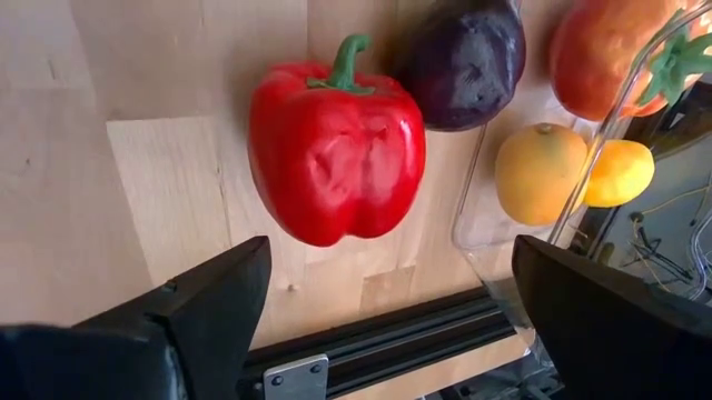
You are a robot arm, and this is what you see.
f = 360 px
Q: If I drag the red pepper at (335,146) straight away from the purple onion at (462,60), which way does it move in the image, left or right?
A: Left.
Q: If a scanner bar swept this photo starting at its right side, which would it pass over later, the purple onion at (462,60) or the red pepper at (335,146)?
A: The red pepper.
